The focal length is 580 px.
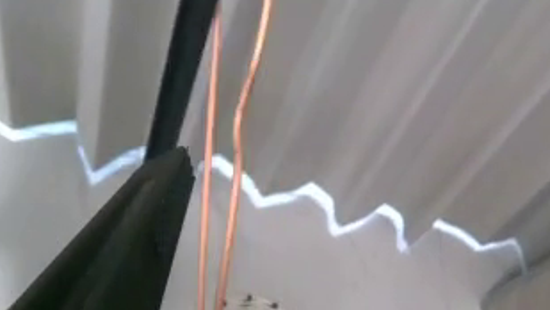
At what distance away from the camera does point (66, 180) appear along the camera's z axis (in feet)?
4.217

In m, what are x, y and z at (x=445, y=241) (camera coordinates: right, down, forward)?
(0.458, 0.230, 1.481)

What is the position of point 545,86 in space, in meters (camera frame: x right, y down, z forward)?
(0.525, -0.135, 1.057)

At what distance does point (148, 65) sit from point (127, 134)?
208 millimetres

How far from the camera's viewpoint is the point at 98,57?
1.165 m

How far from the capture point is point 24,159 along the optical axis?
1.289 m

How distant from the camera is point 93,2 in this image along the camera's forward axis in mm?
1085

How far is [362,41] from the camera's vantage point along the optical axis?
3.468ft

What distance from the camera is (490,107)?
1.122 metres

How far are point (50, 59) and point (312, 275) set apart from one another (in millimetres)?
700

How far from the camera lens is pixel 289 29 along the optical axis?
106.0 cm

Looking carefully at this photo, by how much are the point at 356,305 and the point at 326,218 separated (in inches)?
9.21

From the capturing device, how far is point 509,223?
1.457 meters

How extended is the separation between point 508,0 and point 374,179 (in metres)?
0.509

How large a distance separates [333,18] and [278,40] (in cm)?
11.7

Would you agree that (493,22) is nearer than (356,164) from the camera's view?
Yes

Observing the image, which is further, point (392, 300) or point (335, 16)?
point (392, 300)

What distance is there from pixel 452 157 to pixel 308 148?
0.324 metres

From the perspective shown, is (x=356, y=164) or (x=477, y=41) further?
(x=356, y=164)

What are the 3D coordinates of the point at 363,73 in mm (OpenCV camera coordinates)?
(176, -157, 1115)

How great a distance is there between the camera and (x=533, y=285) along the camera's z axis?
1.280 meters
